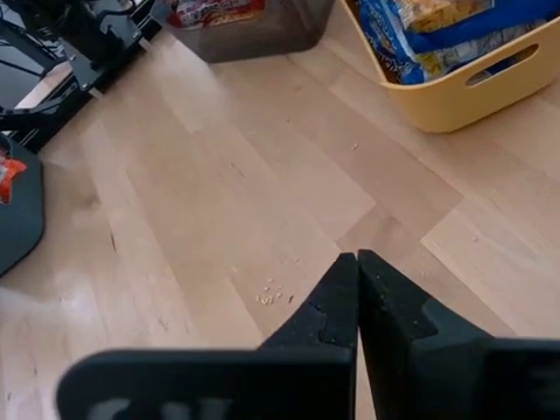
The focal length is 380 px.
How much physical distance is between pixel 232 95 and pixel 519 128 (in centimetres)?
31.1

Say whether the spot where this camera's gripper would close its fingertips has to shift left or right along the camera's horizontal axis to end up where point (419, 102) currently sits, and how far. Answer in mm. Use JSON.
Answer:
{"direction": "right", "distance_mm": 76}

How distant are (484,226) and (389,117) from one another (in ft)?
0.433

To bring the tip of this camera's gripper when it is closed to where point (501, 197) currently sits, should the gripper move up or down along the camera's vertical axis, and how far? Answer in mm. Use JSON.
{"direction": "up", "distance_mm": 27}

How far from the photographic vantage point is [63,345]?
424mm

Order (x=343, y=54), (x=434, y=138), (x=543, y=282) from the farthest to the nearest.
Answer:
(x=343, y=54)
(x=434, y=138)
(x=543, y=282)

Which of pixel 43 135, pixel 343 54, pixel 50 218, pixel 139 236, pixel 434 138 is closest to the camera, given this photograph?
pixel 434 138

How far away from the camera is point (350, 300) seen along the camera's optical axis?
7.4cm

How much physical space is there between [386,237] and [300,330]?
242 mm

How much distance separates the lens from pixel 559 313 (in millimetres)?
215

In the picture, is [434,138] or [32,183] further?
[32,183]

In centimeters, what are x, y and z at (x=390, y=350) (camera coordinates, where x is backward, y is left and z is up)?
(-7.1, -2.1, -2.7)

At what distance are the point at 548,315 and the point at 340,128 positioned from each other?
0.227 meters

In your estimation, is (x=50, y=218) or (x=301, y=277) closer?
(x=301, y=277)

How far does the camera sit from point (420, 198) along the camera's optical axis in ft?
0.948

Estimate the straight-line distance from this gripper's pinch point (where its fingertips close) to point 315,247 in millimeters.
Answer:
211

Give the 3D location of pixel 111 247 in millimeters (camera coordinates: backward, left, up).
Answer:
(-451, 191, -43)

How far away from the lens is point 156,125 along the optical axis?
0.508 metres

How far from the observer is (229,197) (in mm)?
392

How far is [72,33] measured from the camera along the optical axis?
0.563 m

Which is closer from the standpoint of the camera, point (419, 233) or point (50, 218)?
point (419, 233)

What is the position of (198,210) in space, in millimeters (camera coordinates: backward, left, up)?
(-406, 83, 0)

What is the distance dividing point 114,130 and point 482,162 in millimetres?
480

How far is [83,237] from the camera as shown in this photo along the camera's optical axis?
1.593ft

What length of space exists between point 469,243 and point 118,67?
1.863 ft

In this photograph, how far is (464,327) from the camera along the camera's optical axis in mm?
62

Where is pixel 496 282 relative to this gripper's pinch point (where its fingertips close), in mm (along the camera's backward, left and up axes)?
(-131, -124, -30)
